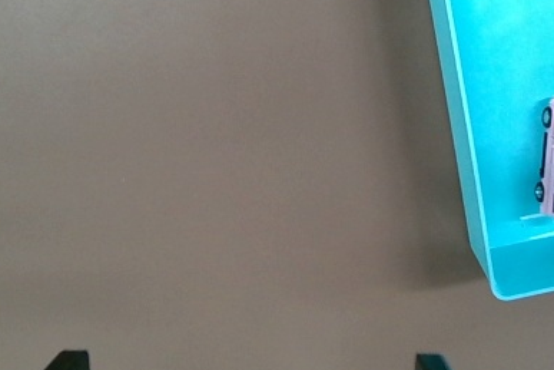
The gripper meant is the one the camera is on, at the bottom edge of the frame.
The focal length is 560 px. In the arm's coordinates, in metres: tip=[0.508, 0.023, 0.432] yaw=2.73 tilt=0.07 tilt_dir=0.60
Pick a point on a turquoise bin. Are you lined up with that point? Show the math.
Turquoise bin: at (463, 134)
Spot straight below the gripper: (295, 148)
Gap right in the image ≈ 0.161 m
Gap up in the image ≈ 0.020 m
Image right, in the arm's axes = (cos(yaw), sin(yaw)) = (cos(2.73), sin(2.73)) = (-0.916, 0.400)
Image up, in the arm's axes = (-sin(yaw), cos(yaw)) = (-0.400, -0.916)
Move = gap right * image right + gap up * image up = 0.161 * (-0.916, 0.400) + 0.020 * (-0.400, -0.916) = (-0.155, 0.046) m
Target = tip + move = (0.508, 0.023) + (-0.155, 0.046) = (0.353, 0.069) m
Length of the move = sqrt((-0.155)^2 + 0.046^2) = 0.162 m
Lined up (within 0.02 m)? 0.162 >= 0.02, so no
